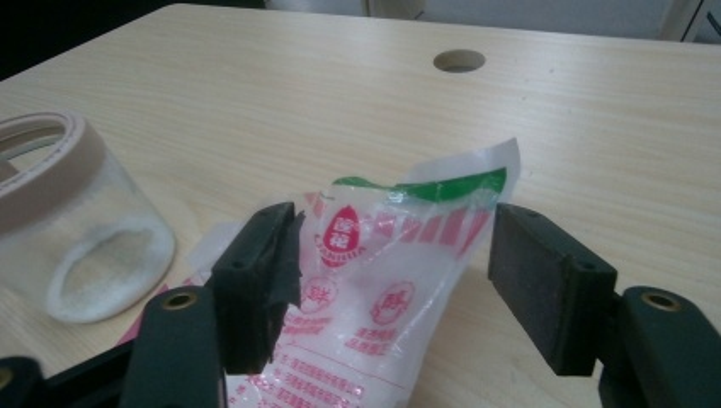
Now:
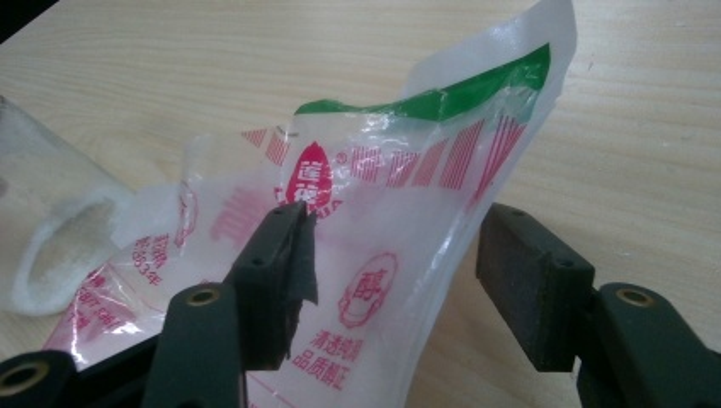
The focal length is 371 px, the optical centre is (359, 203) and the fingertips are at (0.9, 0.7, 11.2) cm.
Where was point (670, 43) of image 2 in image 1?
[580, 165]
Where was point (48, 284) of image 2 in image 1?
[84, 296]
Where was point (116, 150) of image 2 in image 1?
[148, 187]
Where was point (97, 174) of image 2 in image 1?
[139, 205]
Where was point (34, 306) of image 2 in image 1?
[67, 315]
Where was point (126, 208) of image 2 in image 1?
[164, 238]
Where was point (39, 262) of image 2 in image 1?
[72, 278]
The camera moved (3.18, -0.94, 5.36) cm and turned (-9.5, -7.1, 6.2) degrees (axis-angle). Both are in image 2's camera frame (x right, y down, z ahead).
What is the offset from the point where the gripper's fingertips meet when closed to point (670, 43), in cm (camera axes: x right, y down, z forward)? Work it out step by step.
In image 1: (580, 165)
Lens distortion: small
Corrected for the turn = (580, 165) rotated by (9.5, 7.1, -6.2) degrees = (648, 65)
Disparity in x = 648 − 670 = -22 px
Pixels from centre = 648 − 359 = 289 px
Depth = (focal length × move right − pixels from centre × move ahead) ÷ disparity = (371 × 3.18 − 289 × 5.36) ÷ (-22) = (1179.78 − 1549.04) ÷ (-22) = -369.26 ÷ (-22) = 16.8 cm
Right of the camera = (x − centre x) × depth ÷ focal length = (670 − 359) × 16.8 ÷ 371 = 14.1 cm
Down from the camera = (y − centre y) × depth ÷ focal length = (43 − 203) × 16.8 ÷ 371 = -7.2 cm
From the fingertips = (right, down, depth) − fingertips = (14.1, -7.2, 16.8) − (0.9, 0.7, 11.2) = (13.2, -7.9, 5.6) cm
Between the fingers? no
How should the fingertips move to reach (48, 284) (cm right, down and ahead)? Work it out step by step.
In image 1: (84, 296)
Lens distortion: small
Corrected for the turn = (84, 296) rotated by (9.5, 7.1, -6.2) degrees = (164, 252)
Disparity in x = 164 − 48 = 116 px
Pixels from centre = 164 − 359 = -195 px
Depth = (focal length × move right − pixels from centre × move ahead) ÷ disparity = (371 × 3.18 − (-195) × 5.36) ÷ 116 = (1179.78 − (-1045.2)) ÷ 116 = 2224.98 ÷ 116 = 19.2 cm
Right of the camera ≈ -16.3 cm
Down from the camera ≈ 4.2 cm
From the fingertips = (right, down, depth) − fingertips = (-16.3, 4.2, 19.2) − (0.9, 0.7, 11.2) = (-17.2, 3.5, 8.0) cm
Between the fingers? no
